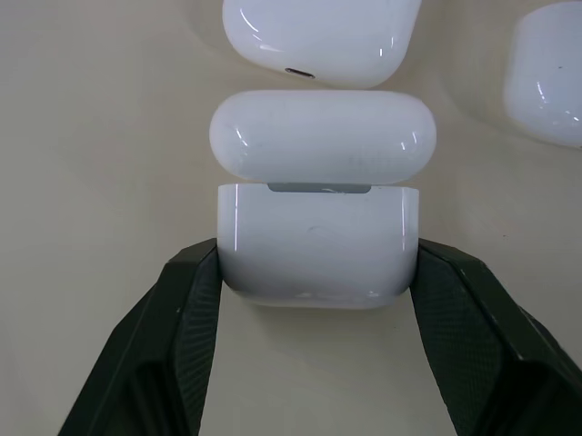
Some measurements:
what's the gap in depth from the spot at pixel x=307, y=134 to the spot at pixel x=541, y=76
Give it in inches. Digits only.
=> 1
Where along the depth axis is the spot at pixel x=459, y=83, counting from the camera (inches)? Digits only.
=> 4
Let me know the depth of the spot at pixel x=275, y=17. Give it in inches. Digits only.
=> 4
